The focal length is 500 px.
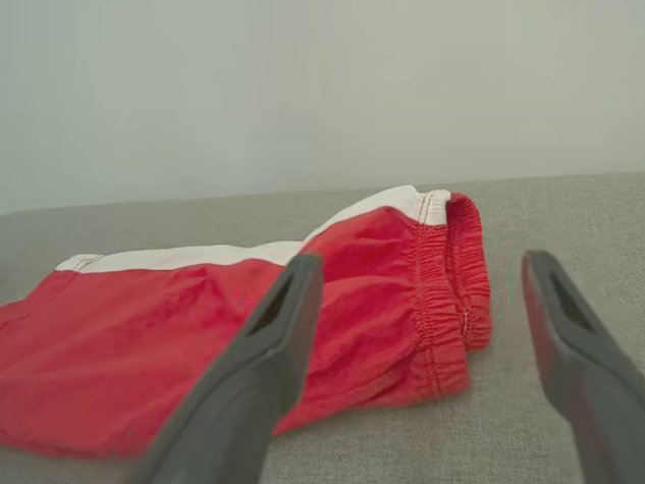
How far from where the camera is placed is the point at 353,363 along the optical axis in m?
0.22

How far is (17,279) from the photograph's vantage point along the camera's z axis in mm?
437

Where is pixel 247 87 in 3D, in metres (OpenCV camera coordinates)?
(-0.086, -0.181, 0.608)

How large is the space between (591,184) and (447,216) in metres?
0.17

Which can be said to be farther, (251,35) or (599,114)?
(251,35)

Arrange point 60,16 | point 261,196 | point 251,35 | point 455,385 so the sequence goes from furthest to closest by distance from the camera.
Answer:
point 60,16 > point 251,35 > point 261,196 > point 455,385

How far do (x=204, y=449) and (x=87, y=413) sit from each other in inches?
8.03

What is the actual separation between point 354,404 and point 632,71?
460 mm

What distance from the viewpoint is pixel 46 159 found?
75.9 cm

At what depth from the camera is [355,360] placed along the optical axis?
0.721 feet

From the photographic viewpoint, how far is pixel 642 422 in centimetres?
6.2

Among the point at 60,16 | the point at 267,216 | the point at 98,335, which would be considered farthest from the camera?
the point at 60,16

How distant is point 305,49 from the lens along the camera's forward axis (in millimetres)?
561

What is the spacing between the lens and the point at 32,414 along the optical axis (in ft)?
0.84

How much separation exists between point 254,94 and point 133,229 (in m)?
0.23

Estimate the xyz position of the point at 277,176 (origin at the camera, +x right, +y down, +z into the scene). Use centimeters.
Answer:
(-5.5, -8.3, 66.4)

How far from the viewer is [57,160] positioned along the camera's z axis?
75.4cm

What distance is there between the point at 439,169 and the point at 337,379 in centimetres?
41.9

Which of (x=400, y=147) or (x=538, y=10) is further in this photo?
(x=400, y=147)

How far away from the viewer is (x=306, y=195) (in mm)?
466

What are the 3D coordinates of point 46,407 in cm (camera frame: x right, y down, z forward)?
(-12.1, 7.3, 25.6)

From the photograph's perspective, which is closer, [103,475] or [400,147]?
[103,475]

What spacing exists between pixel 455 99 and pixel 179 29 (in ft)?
1.05
